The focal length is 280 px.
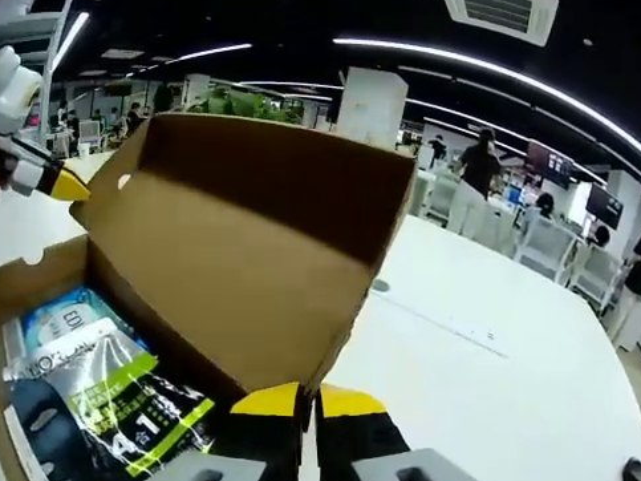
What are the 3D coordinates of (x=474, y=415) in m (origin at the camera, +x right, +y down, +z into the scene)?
(0.174, 0.188, 0.230)

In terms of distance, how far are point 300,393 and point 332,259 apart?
11.3 cm

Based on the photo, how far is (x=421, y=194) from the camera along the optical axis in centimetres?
314.3

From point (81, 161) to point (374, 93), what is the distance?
5.460 metres

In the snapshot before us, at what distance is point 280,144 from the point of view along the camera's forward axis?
8.85 inches

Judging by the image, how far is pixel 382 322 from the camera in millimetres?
367

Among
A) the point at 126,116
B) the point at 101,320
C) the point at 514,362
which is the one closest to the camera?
the point at 101,320

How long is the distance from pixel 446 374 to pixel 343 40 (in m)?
4.712

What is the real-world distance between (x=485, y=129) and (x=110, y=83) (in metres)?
7.055

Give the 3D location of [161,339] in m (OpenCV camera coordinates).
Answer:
(-0.115, 0.070, 0.170)

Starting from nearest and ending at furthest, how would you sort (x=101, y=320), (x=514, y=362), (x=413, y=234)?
(x=101, y=320)
(x=514, y=362)
(x=413, y=234)

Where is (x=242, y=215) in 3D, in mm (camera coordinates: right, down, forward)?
(-66, -21, 231)

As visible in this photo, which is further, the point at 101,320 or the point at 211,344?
the point at 101,320

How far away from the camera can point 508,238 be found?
2.412m

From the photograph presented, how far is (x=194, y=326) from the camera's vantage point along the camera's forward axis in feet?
0.551

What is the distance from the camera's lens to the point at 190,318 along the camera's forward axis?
172 millimetres

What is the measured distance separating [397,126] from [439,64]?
184.6 centimetres

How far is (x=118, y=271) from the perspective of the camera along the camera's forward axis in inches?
7.73

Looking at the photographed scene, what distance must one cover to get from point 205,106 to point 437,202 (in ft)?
9.090

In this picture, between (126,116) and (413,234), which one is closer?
(413,234)

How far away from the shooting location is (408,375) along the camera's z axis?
28.0 cm

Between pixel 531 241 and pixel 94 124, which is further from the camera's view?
pixel 94 124

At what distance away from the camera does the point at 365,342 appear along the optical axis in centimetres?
32.2
